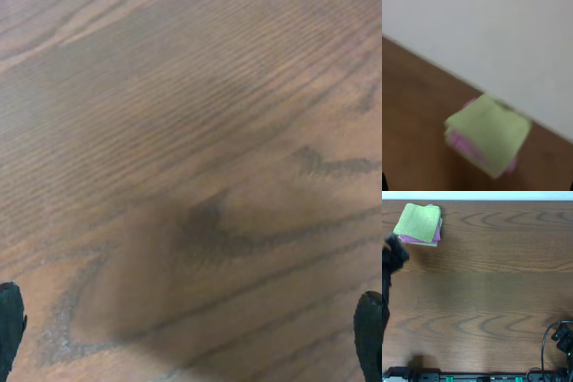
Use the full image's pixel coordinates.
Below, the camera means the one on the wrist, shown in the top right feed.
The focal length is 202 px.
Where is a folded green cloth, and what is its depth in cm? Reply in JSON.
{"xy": [486, 134], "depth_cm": 45.0}
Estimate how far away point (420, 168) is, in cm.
41.7
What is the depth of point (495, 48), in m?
0.548
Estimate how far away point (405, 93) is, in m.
0.523
